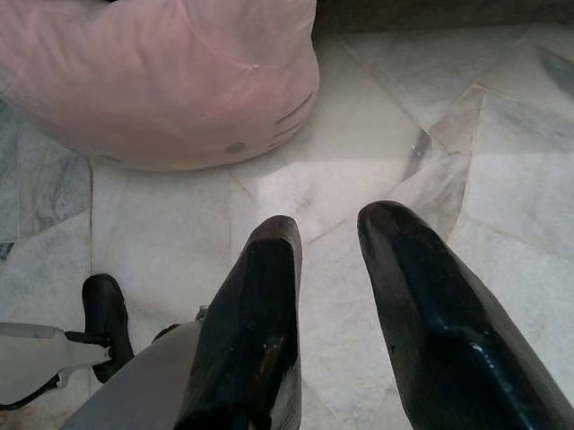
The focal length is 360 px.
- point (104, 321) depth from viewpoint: 24 in
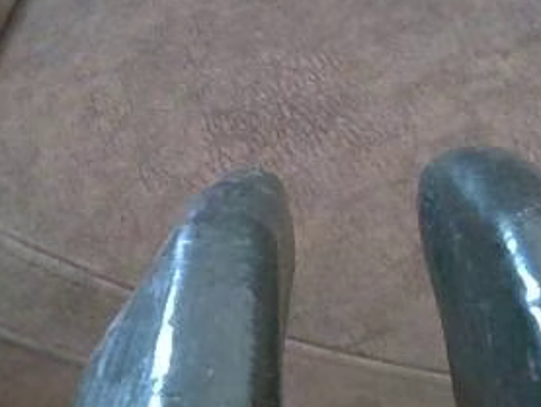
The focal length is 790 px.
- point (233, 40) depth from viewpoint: 13 in
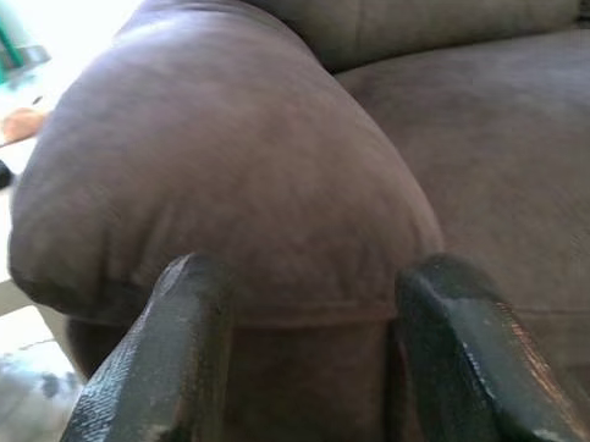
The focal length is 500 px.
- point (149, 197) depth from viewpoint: 9 in
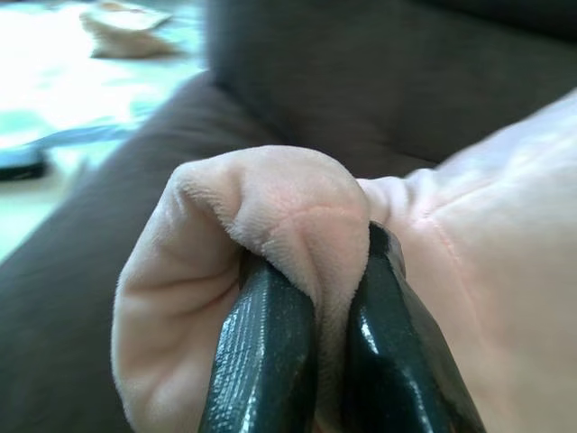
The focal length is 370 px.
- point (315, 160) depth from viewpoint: 3 in
